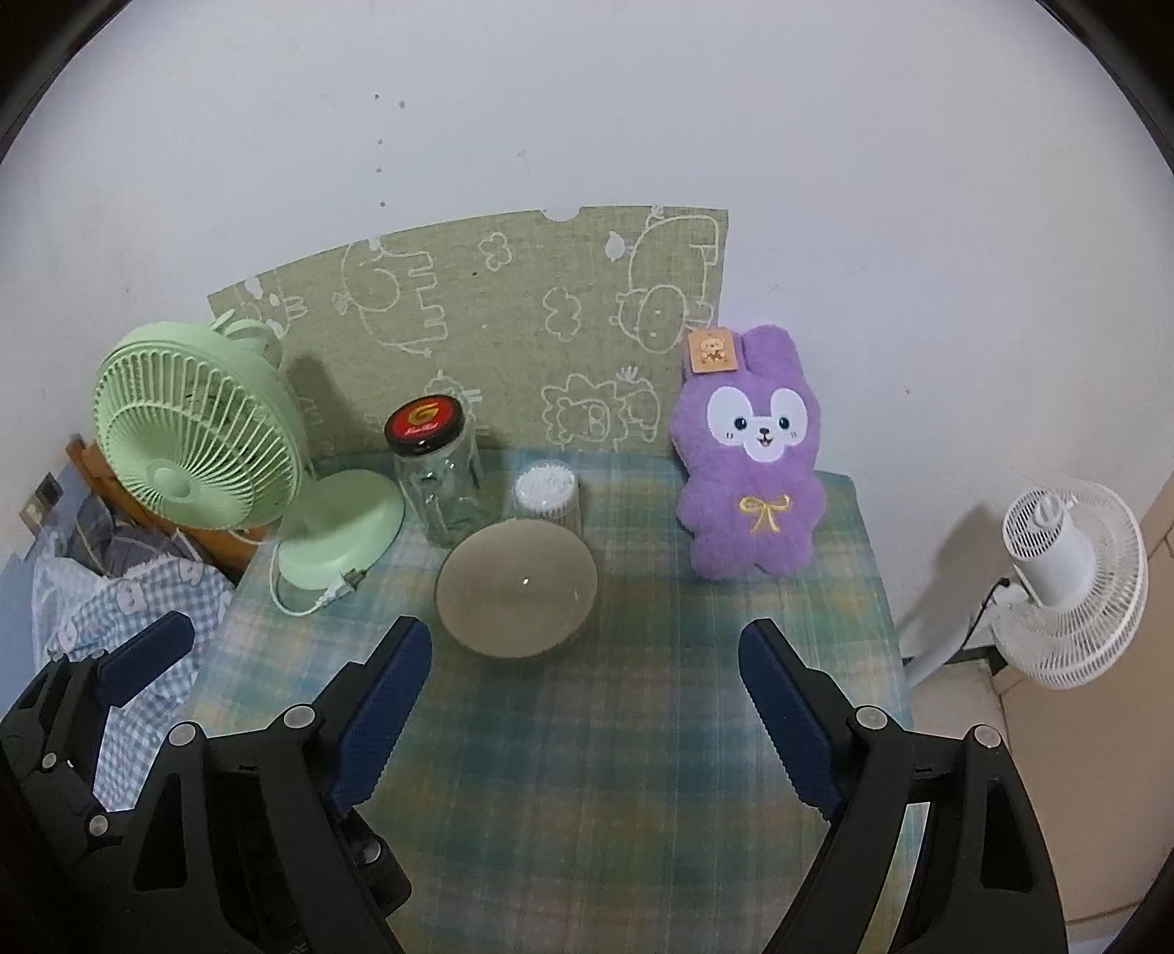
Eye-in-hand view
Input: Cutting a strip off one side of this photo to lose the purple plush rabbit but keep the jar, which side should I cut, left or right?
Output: right
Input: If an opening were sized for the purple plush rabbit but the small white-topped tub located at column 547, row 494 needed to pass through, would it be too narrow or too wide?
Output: too wide
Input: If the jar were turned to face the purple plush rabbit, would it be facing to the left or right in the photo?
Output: right
